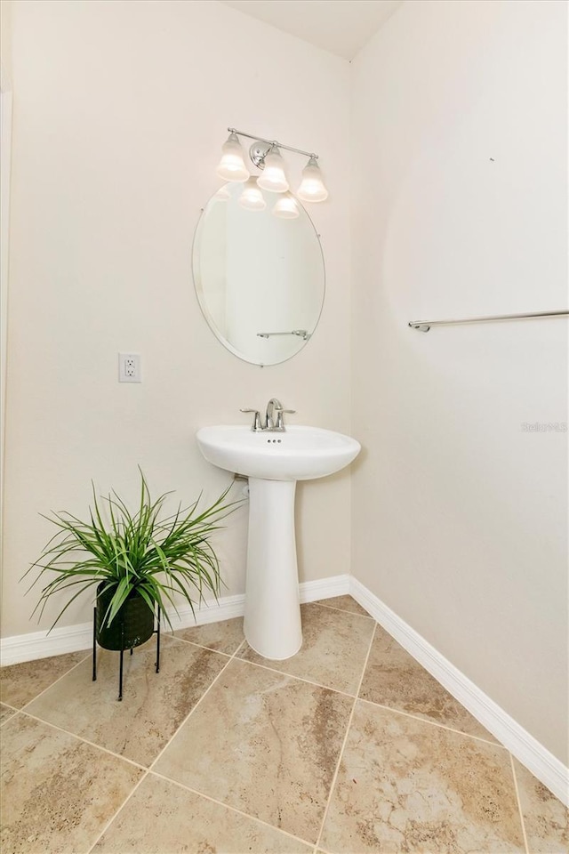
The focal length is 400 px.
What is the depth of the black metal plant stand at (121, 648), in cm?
126.2
